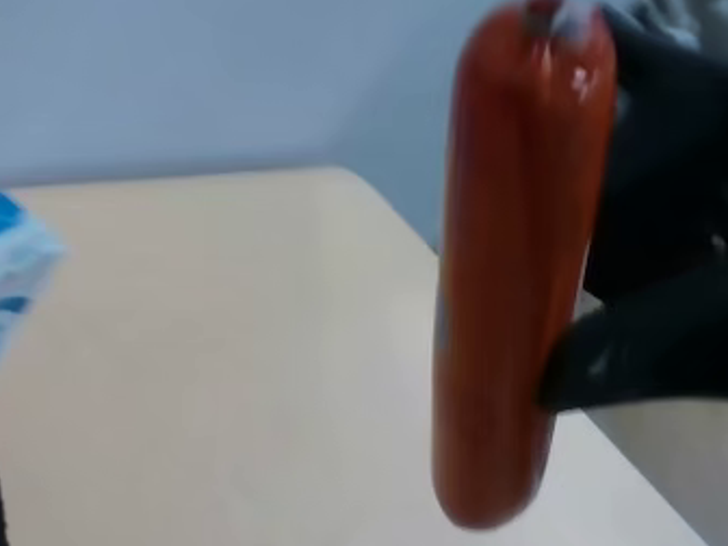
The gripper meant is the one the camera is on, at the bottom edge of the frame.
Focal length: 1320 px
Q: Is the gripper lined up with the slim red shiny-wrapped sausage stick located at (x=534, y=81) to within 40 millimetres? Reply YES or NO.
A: YES.
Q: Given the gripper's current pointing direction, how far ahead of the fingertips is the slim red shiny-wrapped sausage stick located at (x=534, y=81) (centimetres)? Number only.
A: 7.9
